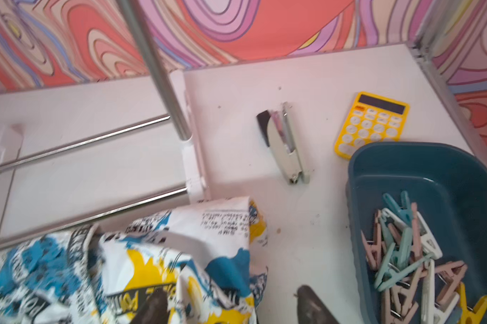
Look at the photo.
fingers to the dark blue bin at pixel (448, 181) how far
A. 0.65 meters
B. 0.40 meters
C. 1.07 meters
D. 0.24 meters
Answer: B
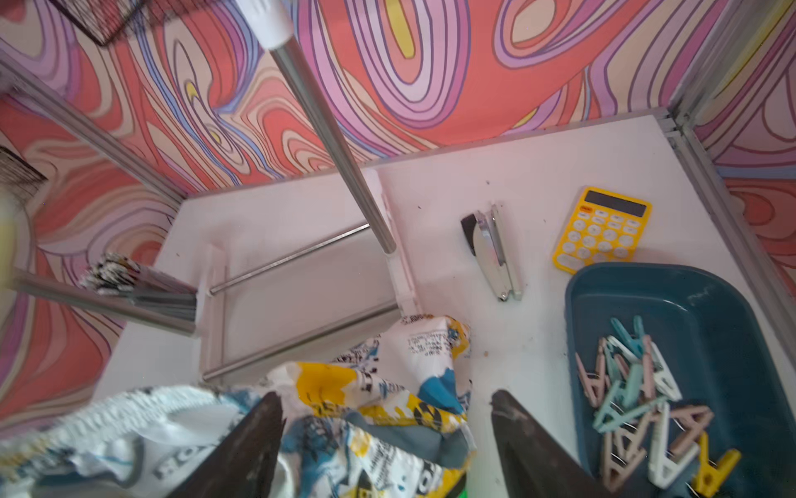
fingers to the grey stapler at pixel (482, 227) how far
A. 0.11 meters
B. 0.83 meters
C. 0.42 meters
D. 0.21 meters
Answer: C
